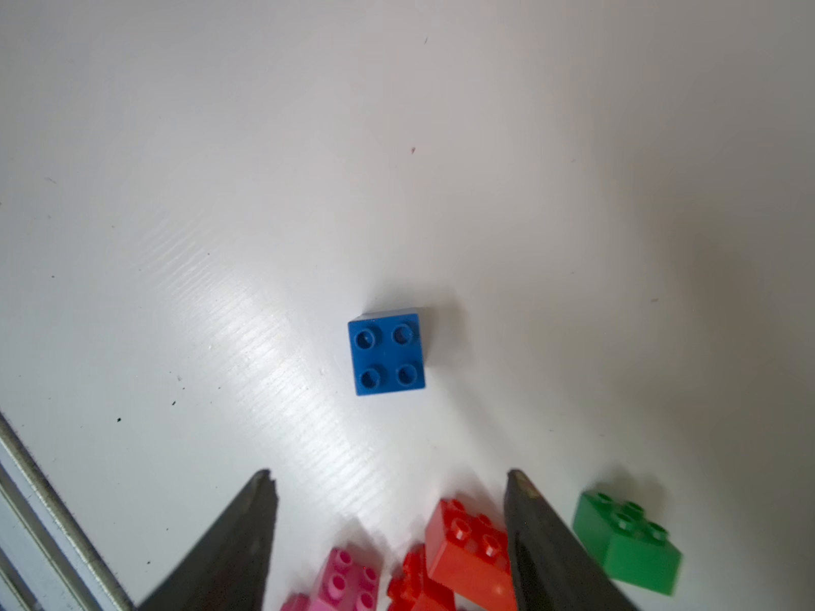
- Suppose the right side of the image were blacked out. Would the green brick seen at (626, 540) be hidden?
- yes
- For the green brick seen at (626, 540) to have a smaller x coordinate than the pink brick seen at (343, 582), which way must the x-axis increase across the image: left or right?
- left
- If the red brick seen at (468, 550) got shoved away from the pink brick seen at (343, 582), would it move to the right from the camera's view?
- yes
